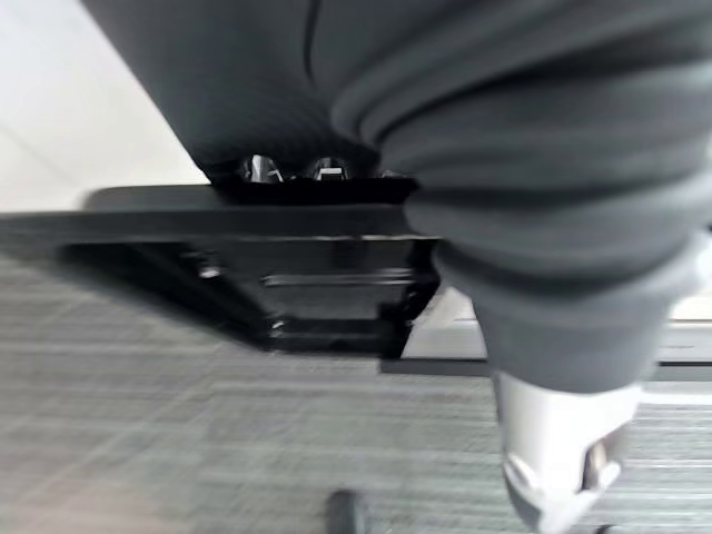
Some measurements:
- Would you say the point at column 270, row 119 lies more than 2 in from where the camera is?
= yep
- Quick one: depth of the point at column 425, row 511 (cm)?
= 60.8
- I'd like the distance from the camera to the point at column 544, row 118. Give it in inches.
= 1.8
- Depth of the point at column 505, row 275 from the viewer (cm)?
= 6.2
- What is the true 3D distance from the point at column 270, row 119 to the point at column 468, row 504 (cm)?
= 70.0
